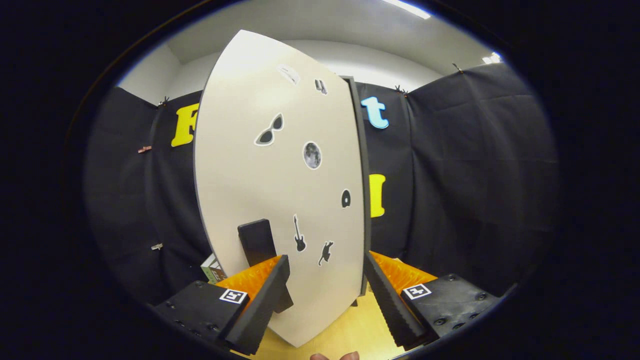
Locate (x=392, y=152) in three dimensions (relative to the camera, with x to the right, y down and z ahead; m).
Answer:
(0.553, -0.318, 1.221)

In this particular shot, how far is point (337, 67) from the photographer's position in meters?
1.228

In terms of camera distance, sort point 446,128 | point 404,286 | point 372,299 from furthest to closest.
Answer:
point 446,128 > point 372,299 > point 404,286

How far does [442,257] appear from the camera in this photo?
923 mm

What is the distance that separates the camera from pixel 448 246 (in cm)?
88.7

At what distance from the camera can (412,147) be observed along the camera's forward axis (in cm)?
123.9

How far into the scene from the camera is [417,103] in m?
1.097

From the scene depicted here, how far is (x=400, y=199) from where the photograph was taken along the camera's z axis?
1.256m

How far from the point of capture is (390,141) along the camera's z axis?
3.985ft

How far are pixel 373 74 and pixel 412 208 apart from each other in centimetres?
159.1

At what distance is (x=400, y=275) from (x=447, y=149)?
121.3cm

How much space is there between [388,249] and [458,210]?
734 millimetres

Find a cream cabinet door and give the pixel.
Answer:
[280, 190]

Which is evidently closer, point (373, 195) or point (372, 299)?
point (372, 299)

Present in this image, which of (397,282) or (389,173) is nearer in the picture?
(397,282)

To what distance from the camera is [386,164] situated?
4.007ft

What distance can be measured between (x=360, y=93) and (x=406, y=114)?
46.6 centimetres

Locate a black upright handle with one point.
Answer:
[256, 241]

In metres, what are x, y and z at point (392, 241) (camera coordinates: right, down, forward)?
(0.606, 0.557, 1.293)

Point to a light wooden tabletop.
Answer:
(345, 330)
